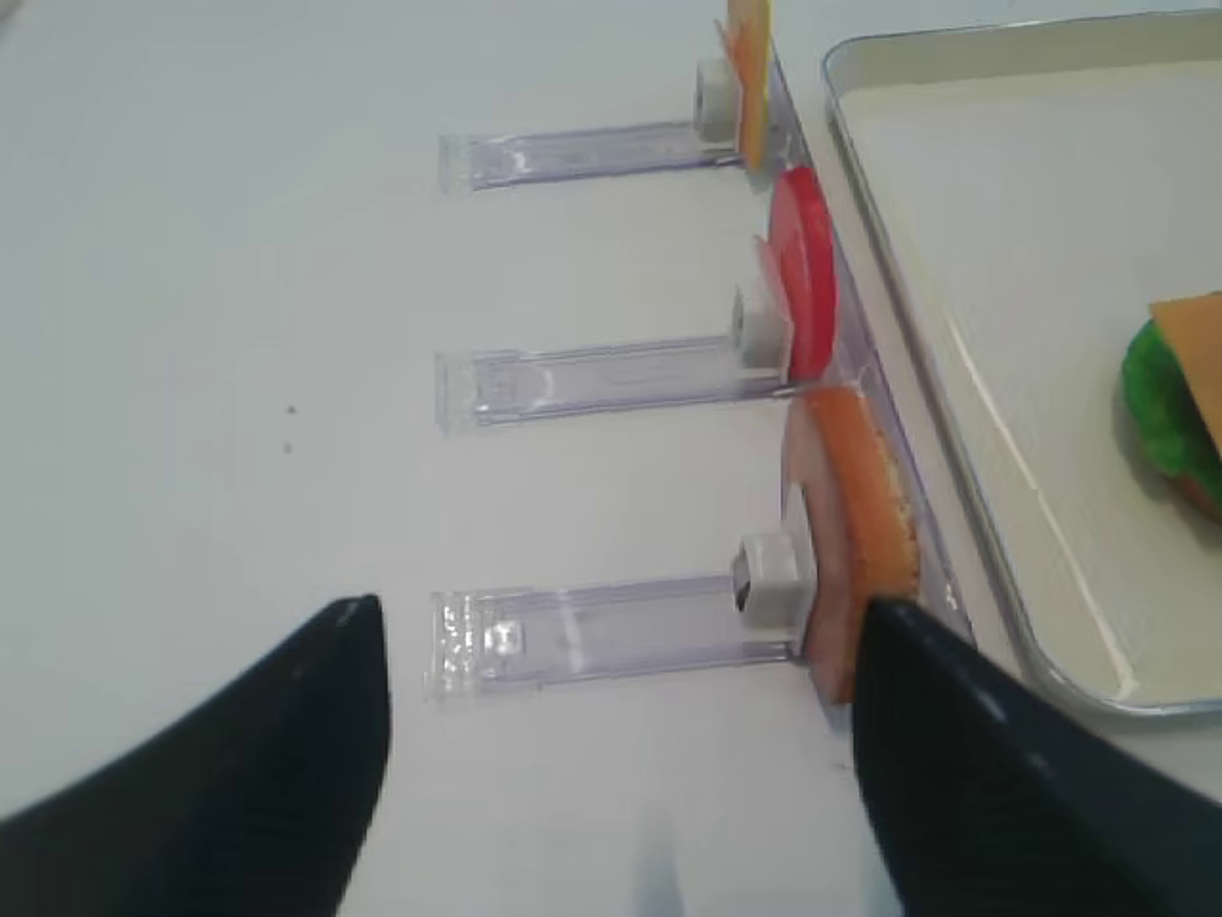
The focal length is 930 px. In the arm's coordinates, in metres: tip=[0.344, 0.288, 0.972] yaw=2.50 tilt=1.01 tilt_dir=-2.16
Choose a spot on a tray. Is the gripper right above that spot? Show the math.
Tray: at (1037, 163)
Spot straight below the gripper: (665, 904)
Offset right in the picture ≈ 0.197 m
Offset up in the picture ≈ 0.328 m
Picture right, in the arm's axes = (cos(yaw), sin(yaw)) = (cos(2.50), sin(2.50)) = (-0.801, 0.598)
Picture up, in the arm's axes = (-sin(yaw), cos(yaw)) = (-0.598, -0.801)
Move = offset right × picture right + offset up × picture up = 0.197 × (-0.801, 0.598) + 0.328 × (-0.598, -0.801) = (-0.354, -0.145) m
Target = tip + move = (0.344, 0.288) + (-0.354, -0.145) = (-0.010, 0.143) m
Distance to move = √((-0.354)² + (-0.145)²) = 0.383 m
Lined up (within 0.02 m)? 0.383 ≥ 0.02, so no
